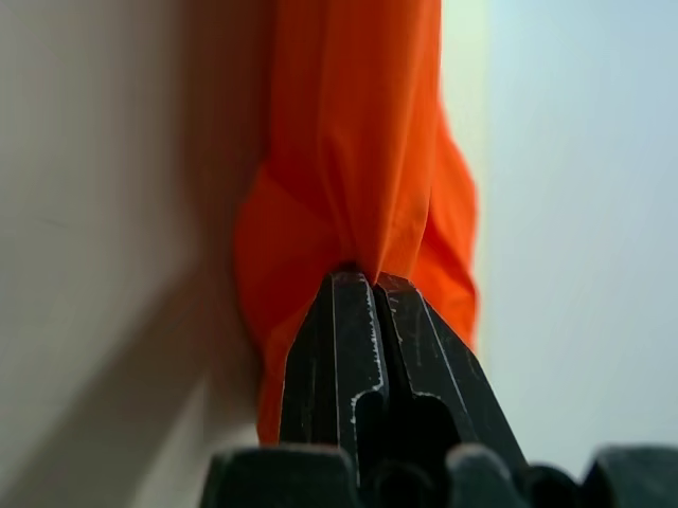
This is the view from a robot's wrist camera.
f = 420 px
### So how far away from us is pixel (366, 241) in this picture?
8.3 cm.

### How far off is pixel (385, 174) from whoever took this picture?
8.2 cm.

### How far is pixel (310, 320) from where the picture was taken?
7.0 cm.

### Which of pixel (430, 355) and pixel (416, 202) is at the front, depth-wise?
Pixel (430, 355).

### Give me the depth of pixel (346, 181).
8.4 cm.

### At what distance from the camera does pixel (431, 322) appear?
6.9 cm.

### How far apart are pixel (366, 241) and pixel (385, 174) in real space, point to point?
1.4 cm.

